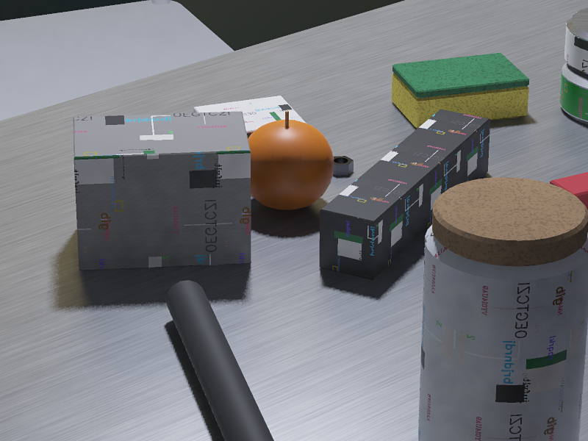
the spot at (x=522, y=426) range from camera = 1.10 m
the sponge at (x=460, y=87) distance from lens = 1.56 m
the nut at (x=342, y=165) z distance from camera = 1.49 m
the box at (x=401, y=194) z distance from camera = 1.36 m
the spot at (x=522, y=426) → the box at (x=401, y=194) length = 0.29 m
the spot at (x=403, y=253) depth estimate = 1.38 m
